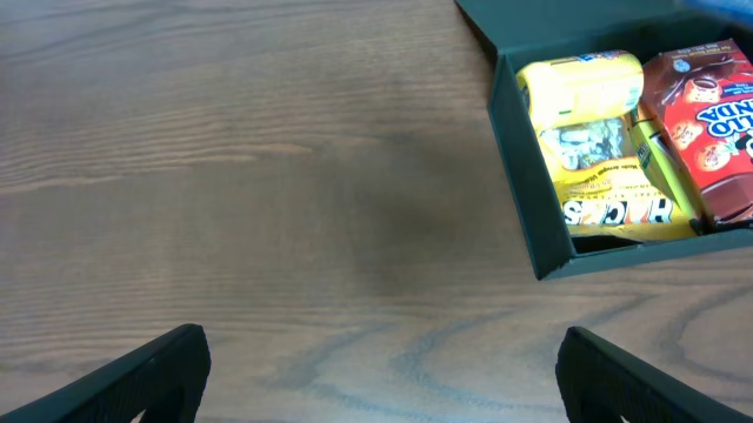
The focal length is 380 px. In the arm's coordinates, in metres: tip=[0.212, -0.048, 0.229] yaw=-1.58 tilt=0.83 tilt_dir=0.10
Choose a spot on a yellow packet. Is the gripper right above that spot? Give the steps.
Yellow packet: pixel (613, 203)
Going straight down, the gripper lands at: (409, 356)
Gap right in the image: about 0.166 m
Gap up in the image: about 0.116 m
Image right, in the arm's axes = (cos(yaw), sin(yaw)) = (cos(-1.58), sin(-1.58)) = (-0.009, -1.000)
Image up, in the arm's axes = (-sin(yaw), cos(yaw)) = (1.000, -0.009)
Move = gap right * image right + gap up * image up = 0.166 * (-0.009, -1.000) + 0.116 * (1.000, -0.009) = (0.115, -0.167) m
New position = tip + move = (0.212, -0.048) + (0.115, -0.167) = (0.327, -0.215) m
Length of the move = sqrt(0.115^2 + (-0.167)^2) = 0.203 m
Lined up (within 0.02 m)? 0.203 >= 0.02, so no
